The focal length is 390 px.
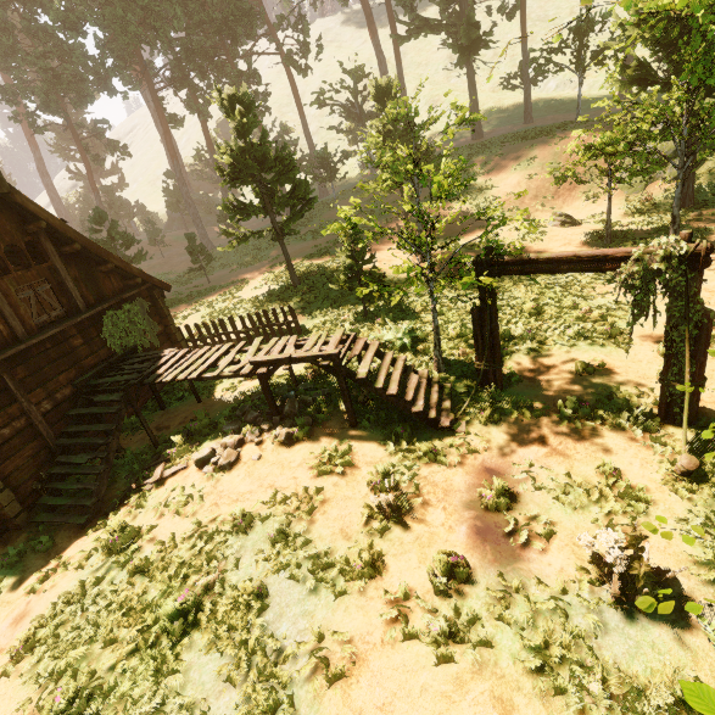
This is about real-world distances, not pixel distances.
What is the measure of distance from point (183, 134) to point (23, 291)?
78802 millimetres

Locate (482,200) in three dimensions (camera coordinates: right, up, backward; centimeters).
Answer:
(869, 1088, -2656)

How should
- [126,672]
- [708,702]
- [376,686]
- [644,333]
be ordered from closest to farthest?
[708,702] → [376,686] → [126,672] → [644,333]

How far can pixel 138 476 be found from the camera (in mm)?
9859

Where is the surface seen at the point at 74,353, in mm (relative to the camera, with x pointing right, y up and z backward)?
(-8379, 119, -11696)

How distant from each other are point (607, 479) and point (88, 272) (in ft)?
50.3

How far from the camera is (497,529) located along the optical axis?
668cm

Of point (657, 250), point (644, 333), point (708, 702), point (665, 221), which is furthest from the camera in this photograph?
point (665, 221)

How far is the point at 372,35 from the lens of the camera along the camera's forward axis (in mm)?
38244

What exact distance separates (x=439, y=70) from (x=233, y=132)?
54912 millimetres

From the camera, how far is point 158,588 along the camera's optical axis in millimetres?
6884

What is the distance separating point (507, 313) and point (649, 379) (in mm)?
5085

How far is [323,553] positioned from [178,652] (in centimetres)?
246

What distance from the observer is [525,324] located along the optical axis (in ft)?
40.1

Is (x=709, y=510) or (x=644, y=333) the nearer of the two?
(x=709, y=510)

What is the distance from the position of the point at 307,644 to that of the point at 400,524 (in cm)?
238

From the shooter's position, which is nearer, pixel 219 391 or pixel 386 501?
pixel 386 501

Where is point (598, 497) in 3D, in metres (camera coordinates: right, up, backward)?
(4.20, -2.43, -6.78)

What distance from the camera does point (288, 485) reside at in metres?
8.34

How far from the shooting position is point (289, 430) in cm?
940

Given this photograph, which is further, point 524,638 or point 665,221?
point 665,221

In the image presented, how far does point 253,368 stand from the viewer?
9.34m

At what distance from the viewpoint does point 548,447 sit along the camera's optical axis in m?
8.02
